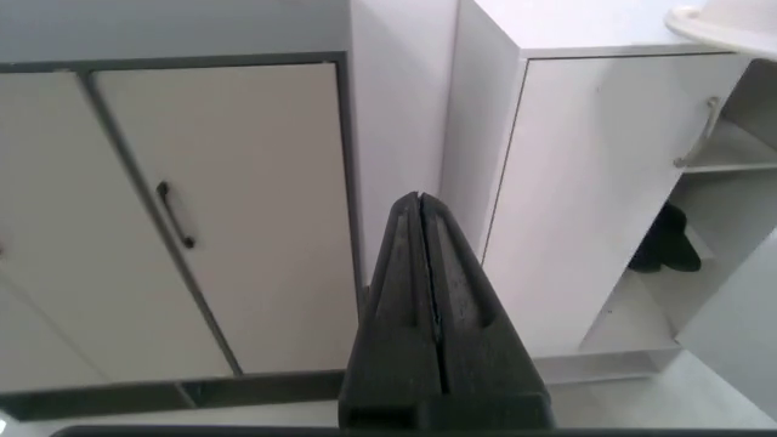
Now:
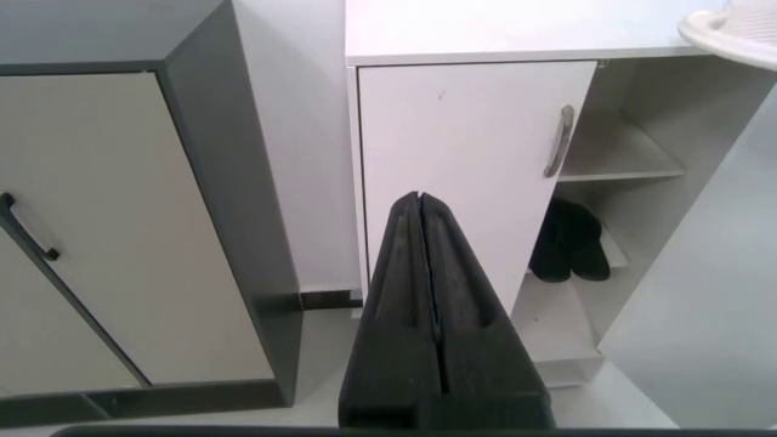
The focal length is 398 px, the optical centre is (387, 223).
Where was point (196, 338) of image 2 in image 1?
[299, 327]
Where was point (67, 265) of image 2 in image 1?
[199, 254]
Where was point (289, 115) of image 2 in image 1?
[387, 110]
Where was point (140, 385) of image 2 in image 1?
[232, 374]
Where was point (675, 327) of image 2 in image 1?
[772, 316]
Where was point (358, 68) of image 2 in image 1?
[529, 60]
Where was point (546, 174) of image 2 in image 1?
[676, 165]
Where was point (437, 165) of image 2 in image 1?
[576, 156]
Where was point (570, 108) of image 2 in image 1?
[715, 100]
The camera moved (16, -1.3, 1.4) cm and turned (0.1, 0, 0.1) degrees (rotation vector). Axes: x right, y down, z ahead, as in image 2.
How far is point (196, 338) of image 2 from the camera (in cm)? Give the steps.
Same point in image 1: (299, 327)
Lens distortion: small
Corrected for the turn = (299, 327) rotated by (-0.1, 0, -0.1) degrees = (299, 328)
Parallax in x = 299 - 196 = 103 px
Pixels from centre = 299 - 387 = -88 px
Depth = (focal length * move right - pixels from centre * move ahead) / parallax = (398 * 16 - (-88) * 1.4) / 103 = (6368 - (-123.2)) / 103 = 6491.2 / 103 = 63.0 cm
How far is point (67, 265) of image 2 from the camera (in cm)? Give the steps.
Same point in image 1: (199, 254)
Lens distortion: small
Corrected for the turn = (199, 254) rotated by (-0.1, 0, -0.1) degrees = (199, 255)
Parallax in x = 199 - 67 = 132 px
Pixels from centre = 199 - 387 = -188 px
Depth = (focal length * move right - pixels from centre * move ahead) / parallax = (398 * 16 - (-188) * 1.4) / 132 = (6368 - (-263.2)) / 132 = 6631.2 / 132 = 50.2 cm
